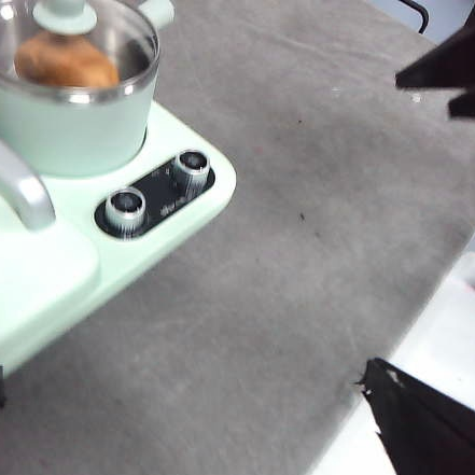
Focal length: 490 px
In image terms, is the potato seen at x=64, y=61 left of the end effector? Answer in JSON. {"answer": true}
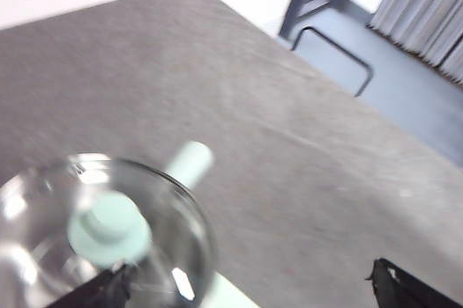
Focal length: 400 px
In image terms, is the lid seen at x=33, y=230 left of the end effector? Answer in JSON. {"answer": true}
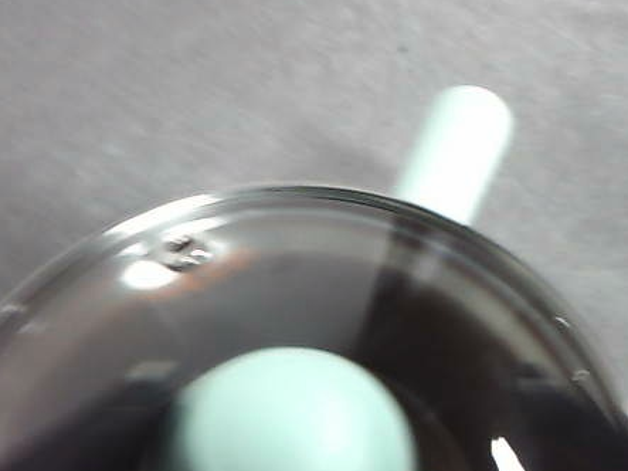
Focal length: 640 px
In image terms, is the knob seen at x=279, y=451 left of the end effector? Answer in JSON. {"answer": true}
